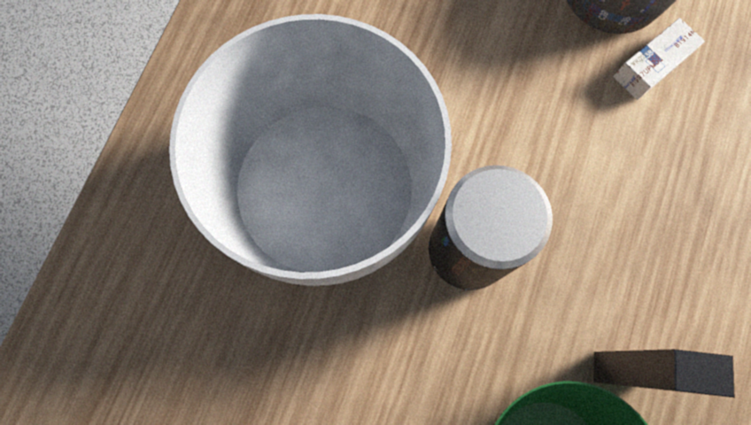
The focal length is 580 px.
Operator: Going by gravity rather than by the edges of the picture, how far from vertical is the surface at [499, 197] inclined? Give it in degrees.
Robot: 90
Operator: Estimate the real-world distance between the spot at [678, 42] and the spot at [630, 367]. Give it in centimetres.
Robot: 28.3
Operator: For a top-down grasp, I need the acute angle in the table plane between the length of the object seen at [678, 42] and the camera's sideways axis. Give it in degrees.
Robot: 40
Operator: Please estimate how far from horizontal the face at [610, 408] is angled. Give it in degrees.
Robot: 76
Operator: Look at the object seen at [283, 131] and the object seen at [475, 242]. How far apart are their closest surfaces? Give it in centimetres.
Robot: 0.5
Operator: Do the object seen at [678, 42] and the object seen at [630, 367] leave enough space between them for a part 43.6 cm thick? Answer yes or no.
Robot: No
